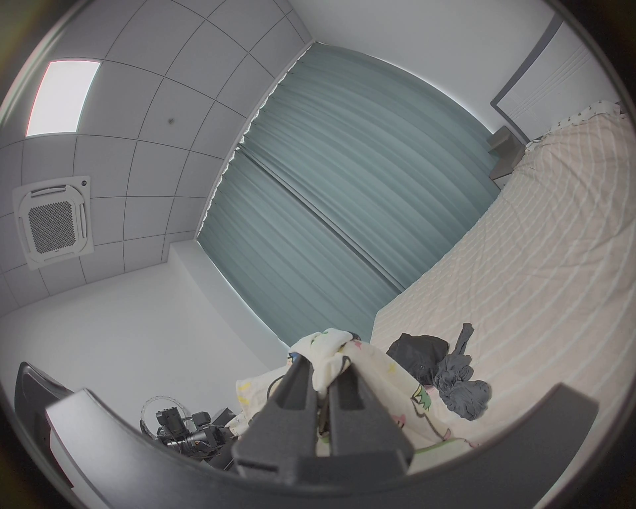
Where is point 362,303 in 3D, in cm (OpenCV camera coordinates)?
(46.3, 49.9, 167.1)

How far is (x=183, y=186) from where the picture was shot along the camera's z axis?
5.539 feet

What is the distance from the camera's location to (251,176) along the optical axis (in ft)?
6.16

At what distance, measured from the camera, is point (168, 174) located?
141.1 centimetres

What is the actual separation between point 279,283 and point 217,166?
5.691 feet

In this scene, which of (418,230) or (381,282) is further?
(381,282)

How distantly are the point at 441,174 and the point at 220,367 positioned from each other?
3.07 m

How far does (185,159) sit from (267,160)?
955mm

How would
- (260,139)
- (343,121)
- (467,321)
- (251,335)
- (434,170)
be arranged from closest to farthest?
(467,321), (434,170), (343,121), (260,139), (251,335)

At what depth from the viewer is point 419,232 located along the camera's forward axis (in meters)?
1.36

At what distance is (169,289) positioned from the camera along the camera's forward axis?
6.374ft

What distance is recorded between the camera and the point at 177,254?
2.06m

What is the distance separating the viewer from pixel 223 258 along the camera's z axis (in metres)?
2.30

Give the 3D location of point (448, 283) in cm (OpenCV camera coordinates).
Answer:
(74.6, 16.3, 82.2)

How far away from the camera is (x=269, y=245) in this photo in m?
1.95

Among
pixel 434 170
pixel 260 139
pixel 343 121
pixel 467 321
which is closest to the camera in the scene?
pixel 467 321

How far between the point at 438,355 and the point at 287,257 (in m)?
1.64

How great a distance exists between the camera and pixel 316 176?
1.59 meters

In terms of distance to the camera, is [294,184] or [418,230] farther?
[294,184]

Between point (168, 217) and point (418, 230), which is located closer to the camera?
point (418, 230)

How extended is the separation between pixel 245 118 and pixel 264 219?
4.338 ft

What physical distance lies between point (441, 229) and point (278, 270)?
1.73m

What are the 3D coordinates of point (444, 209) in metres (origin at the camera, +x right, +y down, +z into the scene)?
(1.099, -0.387, 1.242)
